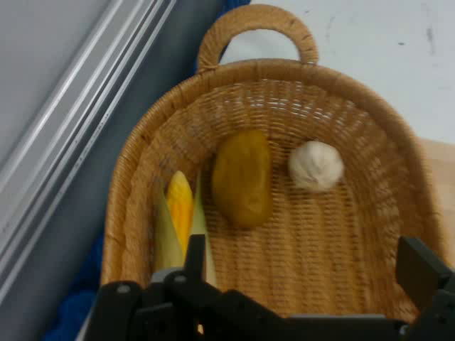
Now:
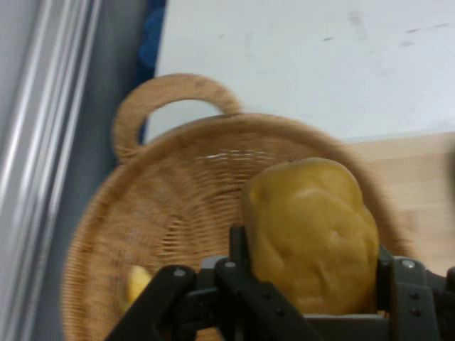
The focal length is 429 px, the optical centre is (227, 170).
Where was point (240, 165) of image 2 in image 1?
[295, 117]
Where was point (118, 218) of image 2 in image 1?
[175, 125]
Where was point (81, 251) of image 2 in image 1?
[141, 135]
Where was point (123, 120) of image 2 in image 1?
[216, 32]
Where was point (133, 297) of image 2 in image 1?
[169, 192]
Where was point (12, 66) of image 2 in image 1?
out of view
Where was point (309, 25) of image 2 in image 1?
[388, 28]
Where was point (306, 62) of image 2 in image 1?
[376, 56]
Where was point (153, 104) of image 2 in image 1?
[248, 25]
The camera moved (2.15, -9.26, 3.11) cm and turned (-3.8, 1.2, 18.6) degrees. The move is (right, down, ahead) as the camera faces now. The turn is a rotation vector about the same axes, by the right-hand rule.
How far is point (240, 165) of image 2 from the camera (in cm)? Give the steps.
In image 1: (295, 117)
Lens distortion: small
With the camera's turn undone = (295, 117) rotated by (3.8, -1.2, -18.6) degrees = (262, 71)
Shift in y = 71 − 165 = -94 px
Pixels from centre = 71 − 170 = -99 px
Depth = (focal length × move down − pixels from centre × move ahead) ÷ shift = (429 × (-9.26) − (-99) × 3.11) ÷ (-94) = (-3972.54 − (-307.89)) ÷ (-94) = -3664.65 ÷ (-94) = 39.0 cm
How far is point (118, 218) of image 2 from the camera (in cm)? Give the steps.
In image 1: (175, 125)
Lens distortion: small
With the camera's turn undone = (175, 125) rotated by (3.8, -1.2, -18.6) degrees = (149, 117)
Shift in y = 117 − 218 = -101 px
Pixels from centre = 117 − 170 = -53 px
Depth = (focal length × move down − pixels from centre × move ahead) ÷ shift = (429 × (-9.26) − (-53) × 3.11) ÷ (-101) = (-3972.54 − (-164.83)) ÷ (-101) = -3807.71 ÷ (-101) = 37.7 cm
